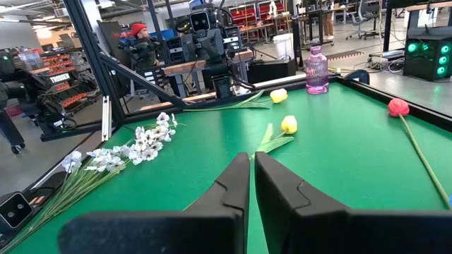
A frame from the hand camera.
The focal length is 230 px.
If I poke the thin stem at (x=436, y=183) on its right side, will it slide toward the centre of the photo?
Yes
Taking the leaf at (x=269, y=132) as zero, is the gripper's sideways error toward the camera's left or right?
Left
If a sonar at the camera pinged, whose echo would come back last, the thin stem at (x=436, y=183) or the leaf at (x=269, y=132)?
The leaf
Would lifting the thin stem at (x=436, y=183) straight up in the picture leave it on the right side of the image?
Yes
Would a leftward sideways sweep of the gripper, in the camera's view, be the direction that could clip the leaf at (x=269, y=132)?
No
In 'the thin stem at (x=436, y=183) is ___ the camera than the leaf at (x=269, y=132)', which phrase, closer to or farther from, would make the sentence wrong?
Farther from
